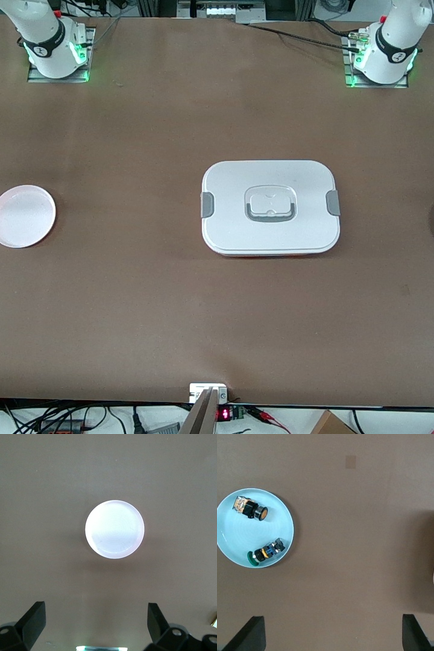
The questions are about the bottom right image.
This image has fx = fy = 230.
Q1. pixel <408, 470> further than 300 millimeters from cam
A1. Yes

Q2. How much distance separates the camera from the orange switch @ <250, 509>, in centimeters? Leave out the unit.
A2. 53.0

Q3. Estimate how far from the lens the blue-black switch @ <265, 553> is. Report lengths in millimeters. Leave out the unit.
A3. 538

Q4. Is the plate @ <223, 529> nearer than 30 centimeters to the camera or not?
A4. No

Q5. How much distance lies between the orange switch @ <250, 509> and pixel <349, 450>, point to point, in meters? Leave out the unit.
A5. 0.258

